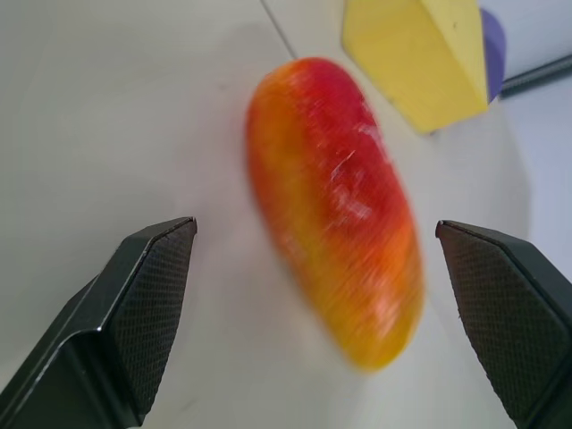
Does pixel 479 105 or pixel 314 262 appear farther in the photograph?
pixel 479 105

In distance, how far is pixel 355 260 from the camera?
11.9cm

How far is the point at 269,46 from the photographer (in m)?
0.170

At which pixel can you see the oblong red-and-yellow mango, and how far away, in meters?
(344, 205), 0.116 meters

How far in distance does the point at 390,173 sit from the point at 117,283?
100mm

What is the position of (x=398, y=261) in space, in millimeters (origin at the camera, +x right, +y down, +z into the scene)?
(42, 17, 125)

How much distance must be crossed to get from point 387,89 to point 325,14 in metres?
0.065

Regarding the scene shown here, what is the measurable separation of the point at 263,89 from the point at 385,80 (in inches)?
5.68

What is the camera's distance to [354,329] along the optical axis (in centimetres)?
12.4

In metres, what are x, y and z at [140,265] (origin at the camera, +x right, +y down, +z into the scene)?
(-0.026, 0.010, 0.066)

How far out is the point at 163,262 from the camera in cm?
7.6

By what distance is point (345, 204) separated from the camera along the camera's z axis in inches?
4.57

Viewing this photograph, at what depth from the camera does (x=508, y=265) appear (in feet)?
0.223

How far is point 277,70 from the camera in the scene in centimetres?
12.6

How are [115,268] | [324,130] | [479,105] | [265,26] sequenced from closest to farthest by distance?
[115,268], [324,130], [265,26], [479,105]

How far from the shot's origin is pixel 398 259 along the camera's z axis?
0.410 feet

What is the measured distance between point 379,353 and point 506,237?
0.226 feet

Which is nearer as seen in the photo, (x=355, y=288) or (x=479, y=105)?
(x=355, y=288)
